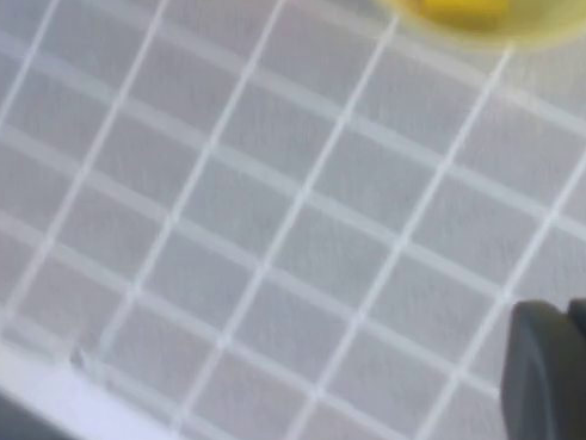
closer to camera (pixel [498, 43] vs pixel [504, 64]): pixel [498, 43]
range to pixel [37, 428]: 13.4 in
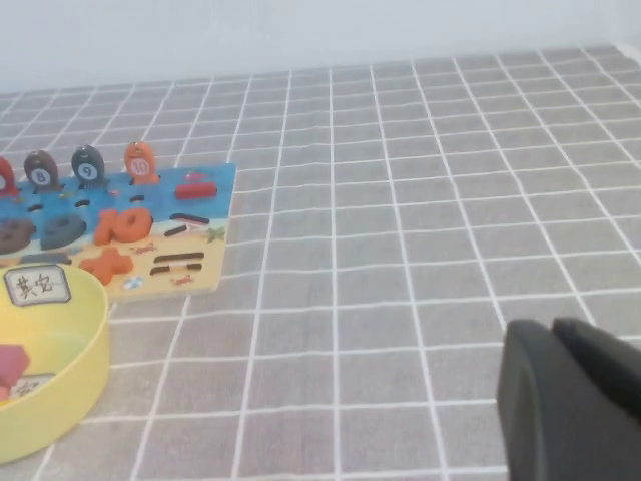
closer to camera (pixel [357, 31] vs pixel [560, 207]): pixel [560, 207]
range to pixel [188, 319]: 14.8 in
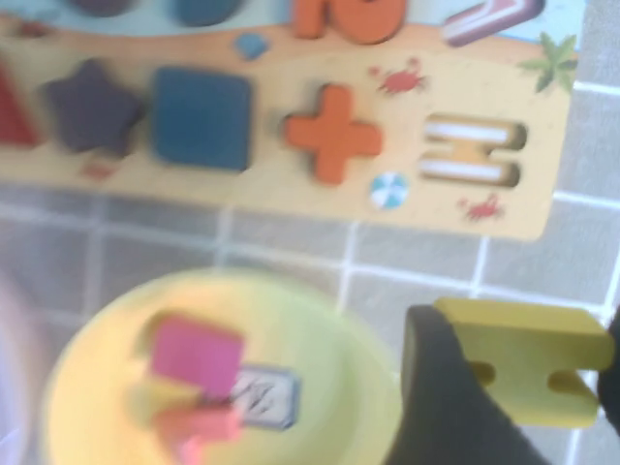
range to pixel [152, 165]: 8.6 in
